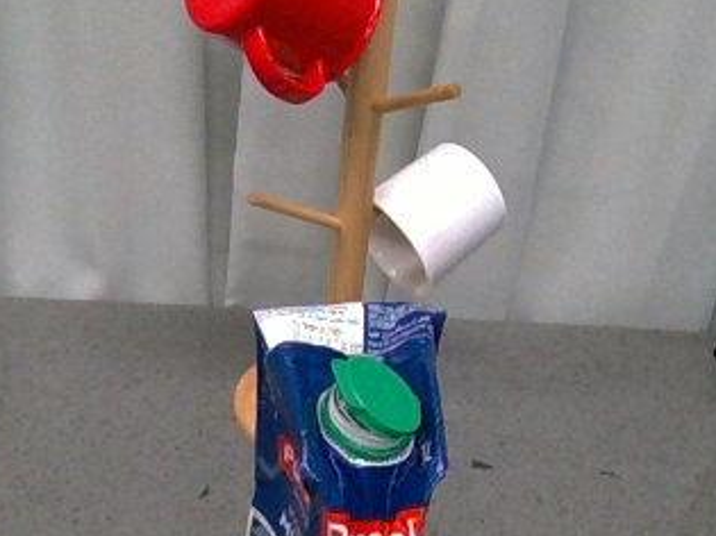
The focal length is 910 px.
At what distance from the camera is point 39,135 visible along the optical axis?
2.131 feet

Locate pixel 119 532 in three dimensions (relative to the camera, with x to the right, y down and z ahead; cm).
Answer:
(-13.0, 14.4, 47.5)

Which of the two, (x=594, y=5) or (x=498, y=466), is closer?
(x=498, y=466)

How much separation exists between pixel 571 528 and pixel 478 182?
0.680 ft

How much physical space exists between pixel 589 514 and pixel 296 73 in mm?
306

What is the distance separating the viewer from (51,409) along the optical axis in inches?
22.43

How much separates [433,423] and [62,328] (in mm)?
452

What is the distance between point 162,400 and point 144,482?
0.086 m

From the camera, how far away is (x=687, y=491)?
57.1 cm

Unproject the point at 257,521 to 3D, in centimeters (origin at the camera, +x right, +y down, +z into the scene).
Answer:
(-3.9, 9.9, 34.6)

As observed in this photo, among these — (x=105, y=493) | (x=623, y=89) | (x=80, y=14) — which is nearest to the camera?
(x=105, y=493)

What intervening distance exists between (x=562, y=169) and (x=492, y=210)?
17.1cm

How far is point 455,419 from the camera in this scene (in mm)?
613

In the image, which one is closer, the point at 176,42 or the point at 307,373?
the point at 307,373

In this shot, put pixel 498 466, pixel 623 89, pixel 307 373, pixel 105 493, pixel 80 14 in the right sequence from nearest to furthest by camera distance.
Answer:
pixel 307 373, pixel 105 493, pixel 498 466, pixel 80 14, pixel 623 89

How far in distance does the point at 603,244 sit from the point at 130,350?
36.7cm

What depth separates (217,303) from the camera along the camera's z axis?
72.0 cm

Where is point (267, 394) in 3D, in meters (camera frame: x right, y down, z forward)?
(-0.031, 0.044, 0.310)

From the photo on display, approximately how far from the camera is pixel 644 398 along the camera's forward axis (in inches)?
26.18

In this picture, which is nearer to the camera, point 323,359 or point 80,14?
point 323,359

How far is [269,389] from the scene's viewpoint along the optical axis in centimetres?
30.7

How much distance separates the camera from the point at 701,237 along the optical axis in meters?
0.723

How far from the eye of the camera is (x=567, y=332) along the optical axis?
741 mm
